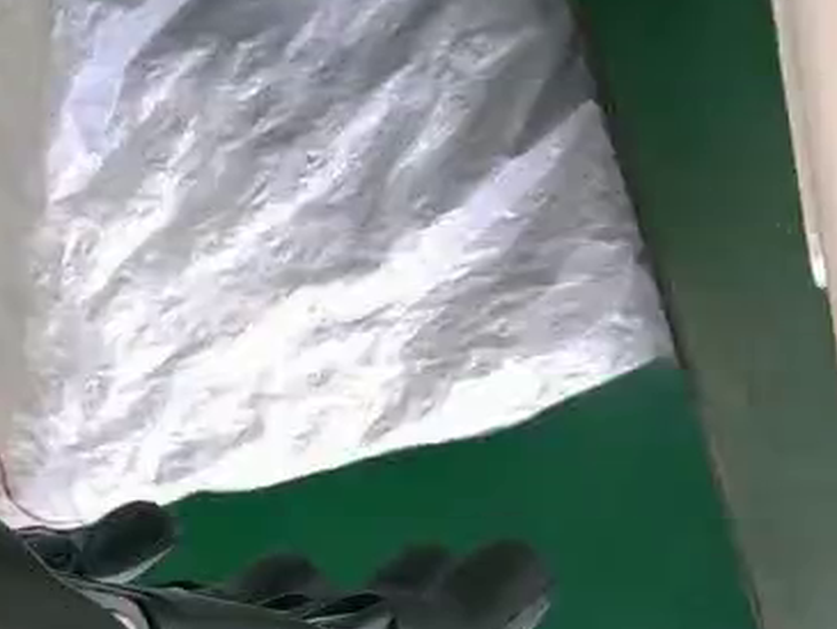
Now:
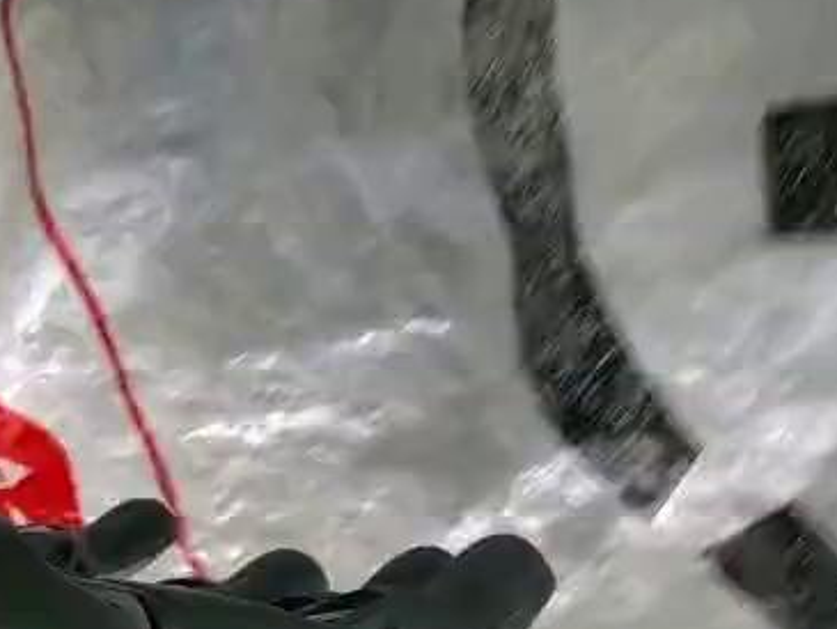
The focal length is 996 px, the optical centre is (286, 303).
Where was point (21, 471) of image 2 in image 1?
out of view
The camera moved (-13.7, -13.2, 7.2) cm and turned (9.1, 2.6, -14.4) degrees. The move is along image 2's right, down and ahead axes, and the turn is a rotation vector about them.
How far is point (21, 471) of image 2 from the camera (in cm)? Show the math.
Match in image 1: out of view, so can't triangulate
Depth ≈ 27.7 cm
